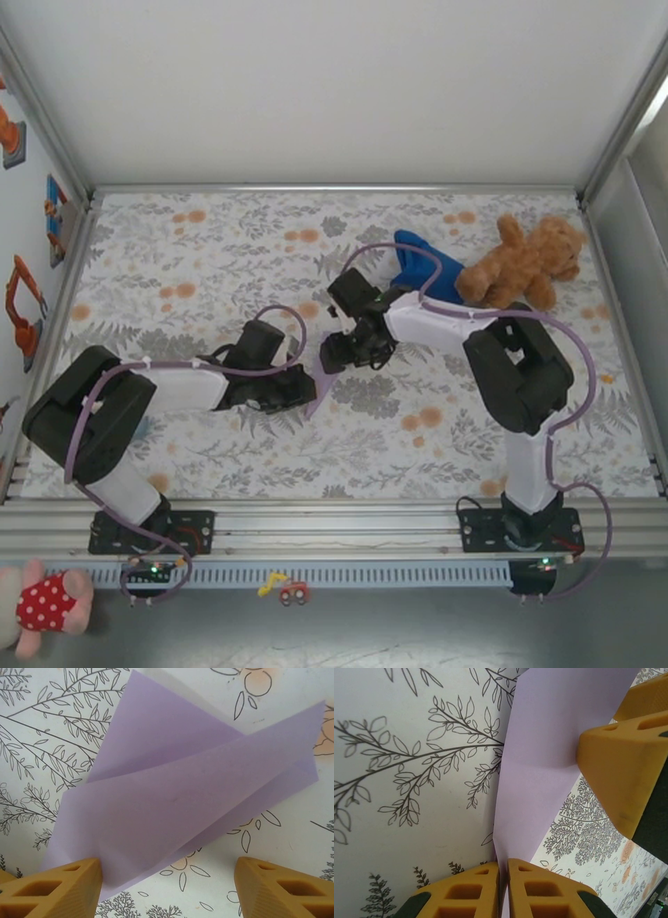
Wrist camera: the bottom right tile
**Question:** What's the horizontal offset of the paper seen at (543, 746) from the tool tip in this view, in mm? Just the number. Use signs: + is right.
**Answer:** 17

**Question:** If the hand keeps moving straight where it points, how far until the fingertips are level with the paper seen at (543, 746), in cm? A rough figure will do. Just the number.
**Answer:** 2

